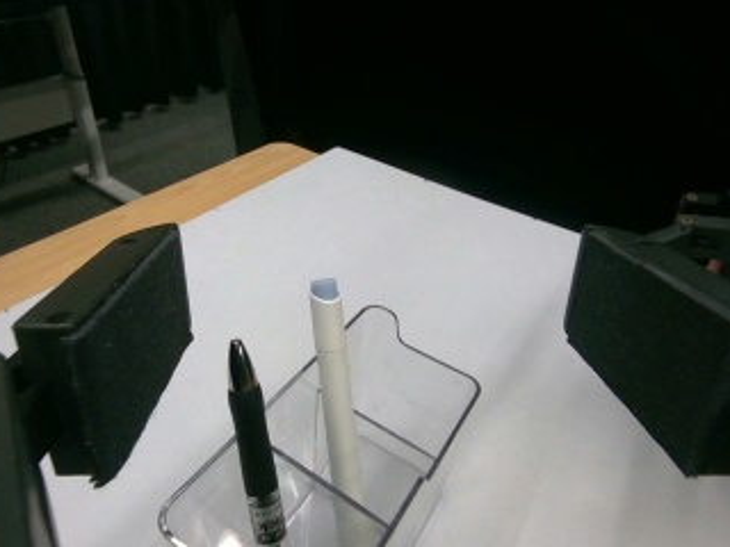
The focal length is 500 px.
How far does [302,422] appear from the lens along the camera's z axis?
212 millimetres

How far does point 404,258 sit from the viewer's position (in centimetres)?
44.0

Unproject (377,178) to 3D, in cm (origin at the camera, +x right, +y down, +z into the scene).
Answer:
(1.3, -10.6, 55.9)

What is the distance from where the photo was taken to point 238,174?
57.9 cm

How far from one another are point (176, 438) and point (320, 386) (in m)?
0.121

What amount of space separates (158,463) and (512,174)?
2.305ft

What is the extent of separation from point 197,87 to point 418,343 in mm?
2580

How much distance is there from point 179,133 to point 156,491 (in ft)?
7.282

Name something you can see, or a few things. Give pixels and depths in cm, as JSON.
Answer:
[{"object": "holder", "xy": [434, 415], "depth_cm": 24.1}, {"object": "black pen", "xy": [252, 445], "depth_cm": 16.4}]

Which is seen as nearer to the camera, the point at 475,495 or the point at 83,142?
the point at 475,495

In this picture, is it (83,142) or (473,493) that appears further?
(83,142)

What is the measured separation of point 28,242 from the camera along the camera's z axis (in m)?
1.495

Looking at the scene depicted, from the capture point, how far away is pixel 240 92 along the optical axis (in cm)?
147.0

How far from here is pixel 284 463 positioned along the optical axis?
6.76 inches

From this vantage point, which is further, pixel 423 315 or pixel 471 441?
pixel 423 315

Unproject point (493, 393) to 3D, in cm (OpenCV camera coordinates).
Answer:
(8.4, 7.8, 32.9)

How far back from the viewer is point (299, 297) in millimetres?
388

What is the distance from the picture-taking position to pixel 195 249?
42.8 centimetres
